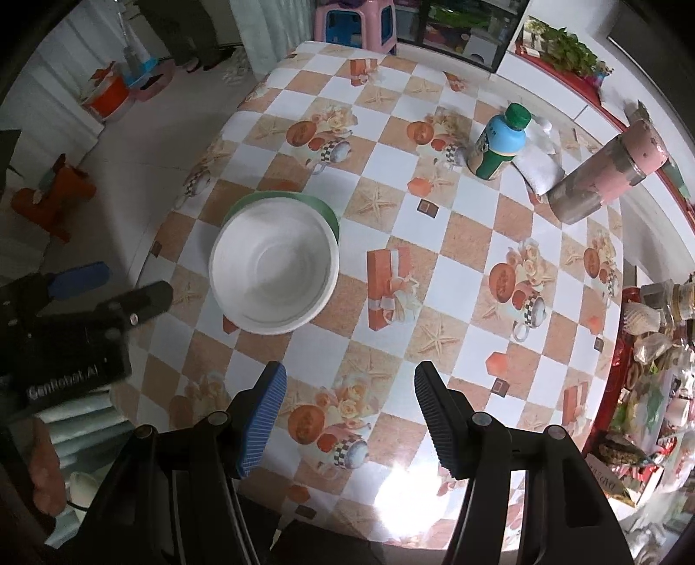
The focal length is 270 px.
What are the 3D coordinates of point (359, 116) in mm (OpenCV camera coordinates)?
(14, -266, 331)

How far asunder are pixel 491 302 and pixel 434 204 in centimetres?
14.2

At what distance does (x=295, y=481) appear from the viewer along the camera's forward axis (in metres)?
0.267

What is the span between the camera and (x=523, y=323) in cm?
29.0

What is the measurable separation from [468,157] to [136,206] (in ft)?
4.345

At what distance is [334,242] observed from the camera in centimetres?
23.5

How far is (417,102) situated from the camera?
1.102 feet

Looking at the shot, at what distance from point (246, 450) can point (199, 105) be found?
158.7cm

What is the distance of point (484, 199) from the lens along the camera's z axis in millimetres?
313

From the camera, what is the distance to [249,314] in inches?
9.72

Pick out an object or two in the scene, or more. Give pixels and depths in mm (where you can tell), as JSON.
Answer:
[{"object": "pink-lidded tumbler", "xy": [608, 174]}, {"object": "green-capped bottle", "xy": [499, 144], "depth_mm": 240}, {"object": "pink stool", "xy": [354, 20]}]

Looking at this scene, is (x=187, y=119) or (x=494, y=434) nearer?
(x=494, y=434)

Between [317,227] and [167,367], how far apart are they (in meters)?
0.267

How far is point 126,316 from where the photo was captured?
0.091 meters

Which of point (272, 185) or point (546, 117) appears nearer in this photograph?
point (272, 185)

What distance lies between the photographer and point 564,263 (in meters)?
0.301

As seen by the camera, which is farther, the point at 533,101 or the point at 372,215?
the point at 533,101

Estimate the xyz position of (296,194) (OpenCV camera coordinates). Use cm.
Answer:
(-5.7, -10.9, 26.7)
